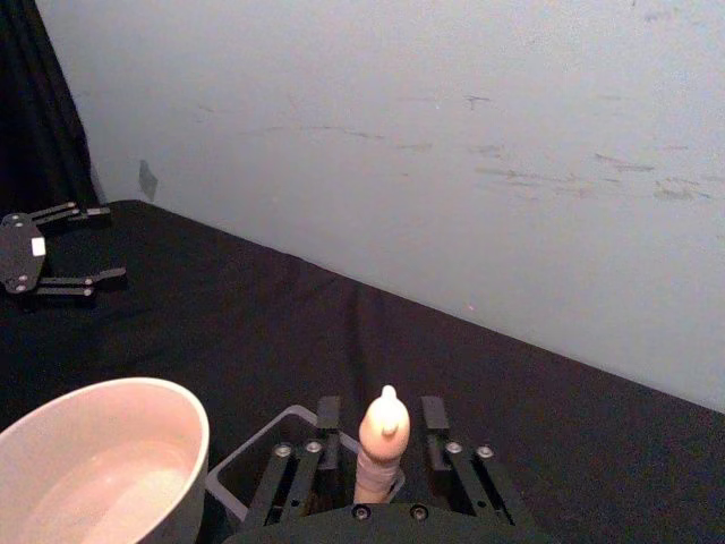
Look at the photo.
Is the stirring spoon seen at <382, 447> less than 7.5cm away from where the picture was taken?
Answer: No
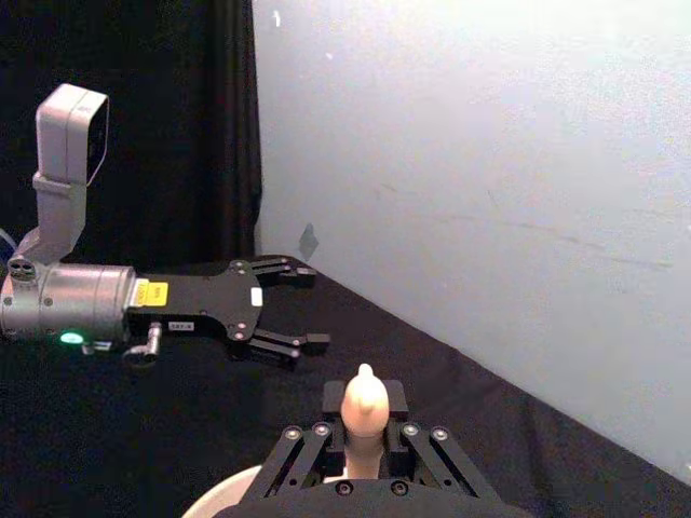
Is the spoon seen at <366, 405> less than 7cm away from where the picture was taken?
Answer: No
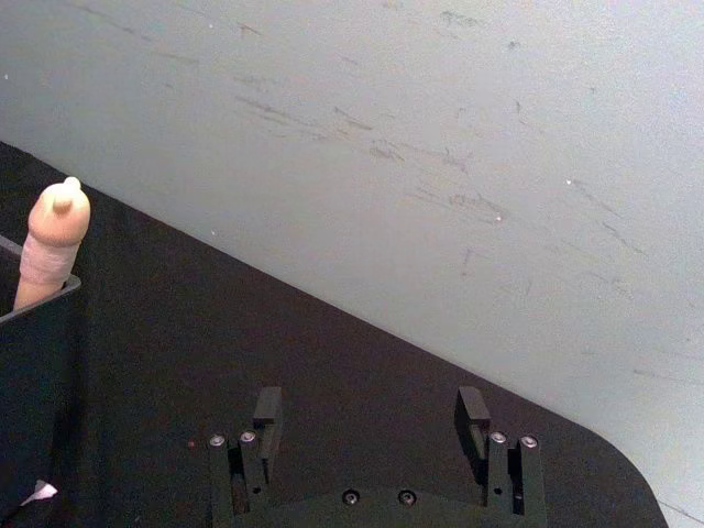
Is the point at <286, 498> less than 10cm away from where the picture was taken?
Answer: No
